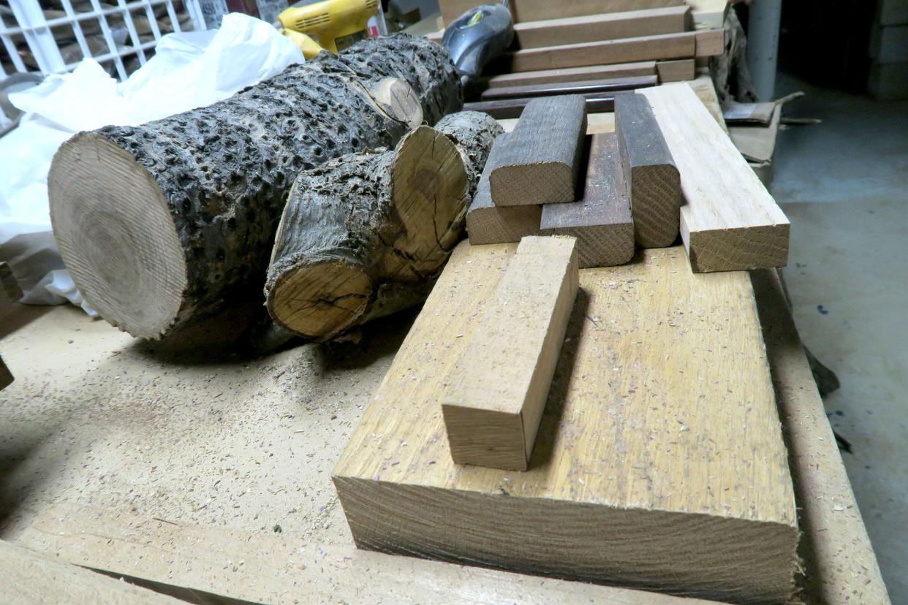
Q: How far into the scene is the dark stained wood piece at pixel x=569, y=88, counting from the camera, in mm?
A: Looks like 912 mm.
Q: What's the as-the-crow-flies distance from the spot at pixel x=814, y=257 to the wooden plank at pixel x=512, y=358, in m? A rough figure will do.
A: Looks like 0.74 m.
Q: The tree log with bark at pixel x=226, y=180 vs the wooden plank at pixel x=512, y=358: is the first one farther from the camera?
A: Yes
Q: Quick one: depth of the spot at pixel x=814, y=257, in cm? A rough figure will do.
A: I'd say 101 cm.
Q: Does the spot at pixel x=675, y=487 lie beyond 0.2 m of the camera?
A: Yes
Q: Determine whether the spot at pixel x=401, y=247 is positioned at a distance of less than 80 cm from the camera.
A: Yes
